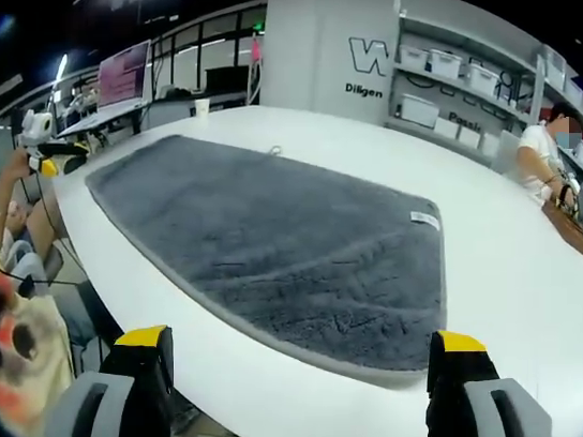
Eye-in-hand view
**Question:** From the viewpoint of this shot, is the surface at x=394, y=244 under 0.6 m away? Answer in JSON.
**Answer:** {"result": true}

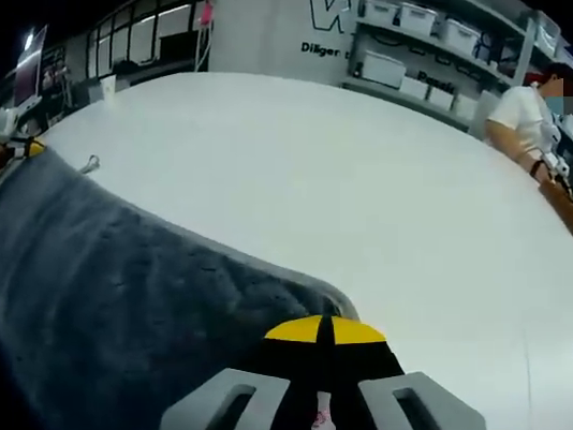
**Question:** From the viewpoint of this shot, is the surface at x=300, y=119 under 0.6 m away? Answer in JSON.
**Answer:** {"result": true}

